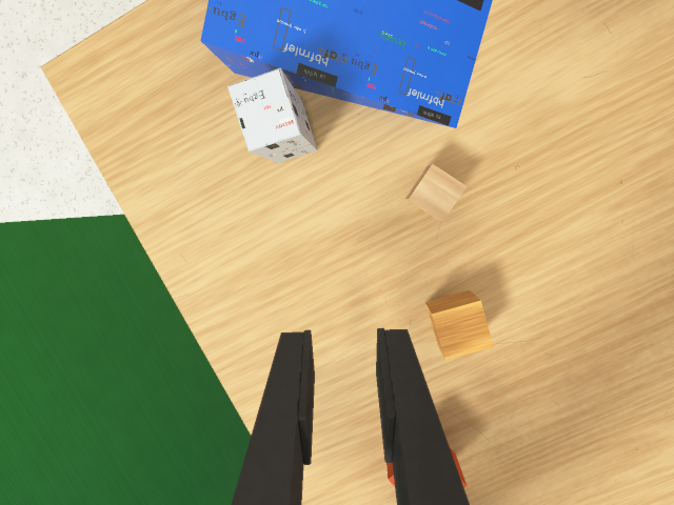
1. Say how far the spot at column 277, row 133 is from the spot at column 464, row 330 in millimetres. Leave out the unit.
177
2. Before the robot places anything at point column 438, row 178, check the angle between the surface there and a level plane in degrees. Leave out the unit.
0
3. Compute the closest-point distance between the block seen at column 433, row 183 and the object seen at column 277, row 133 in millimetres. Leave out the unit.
73
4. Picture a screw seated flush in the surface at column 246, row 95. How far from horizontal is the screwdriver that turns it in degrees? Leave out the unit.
90
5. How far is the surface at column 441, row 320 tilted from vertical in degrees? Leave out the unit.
90
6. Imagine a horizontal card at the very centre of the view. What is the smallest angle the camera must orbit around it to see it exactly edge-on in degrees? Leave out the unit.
82
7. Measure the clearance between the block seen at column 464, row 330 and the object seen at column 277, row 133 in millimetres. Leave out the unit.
138
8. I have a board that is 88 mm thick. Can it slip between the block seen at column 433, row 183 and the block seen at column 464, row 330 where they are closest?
No.
